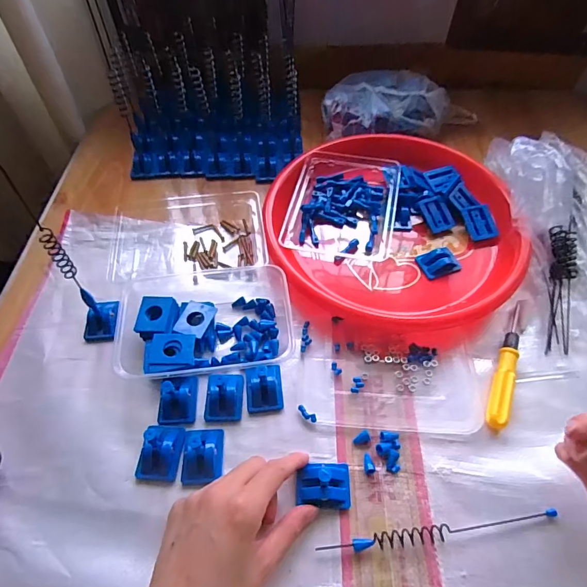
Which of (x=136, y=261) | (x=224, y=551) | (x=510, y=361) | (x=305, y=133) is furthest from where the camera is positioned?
(x=305, y=133)

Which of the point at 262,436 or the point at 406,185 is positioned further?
the point at 406,185

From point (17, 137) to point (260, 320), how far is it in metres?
0.722

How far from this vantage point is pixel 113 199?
1.778 ft

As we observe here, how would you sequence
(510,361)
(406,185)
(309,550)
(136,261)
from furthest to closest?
(406,185) → (136,261) → (510,361) → (309,550)

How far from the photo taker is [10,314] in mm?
436

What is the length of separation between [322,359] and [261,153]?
0.317 metres

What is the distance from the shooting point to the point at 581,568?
0.312 meters

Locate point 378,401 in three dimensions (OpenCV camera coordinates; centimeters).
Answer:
(8.0, 10.2, 38.1)

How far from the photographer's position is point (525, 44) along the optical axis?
642 millimetres

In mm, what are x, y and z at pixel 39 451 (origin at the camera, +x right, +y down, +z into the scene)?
(-222, 139, 355)

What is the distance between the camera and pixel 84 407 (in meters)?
0.377

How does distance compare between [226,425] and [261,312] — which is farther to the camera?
[261,312]

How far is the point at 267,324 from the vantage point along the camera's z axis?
0.422 metres

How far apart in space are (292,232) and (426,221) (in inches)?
6.62

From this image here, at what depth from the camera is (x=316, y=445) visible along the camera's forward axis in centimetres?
36.0

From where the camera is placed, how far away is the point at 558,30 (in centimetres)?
61.8

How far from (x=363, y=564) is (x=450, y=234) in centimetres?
36.4

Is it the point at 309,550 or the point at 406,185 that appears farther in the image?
the point at 406,185

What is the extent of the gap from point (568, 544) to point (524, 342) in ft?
0.578

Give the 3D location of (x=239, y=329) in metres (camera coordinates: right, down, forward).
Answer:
(-0.056, 0.037, 0.420)

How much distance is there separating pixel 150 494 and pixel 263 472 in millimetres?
108

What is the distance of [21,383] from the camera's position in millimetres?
392
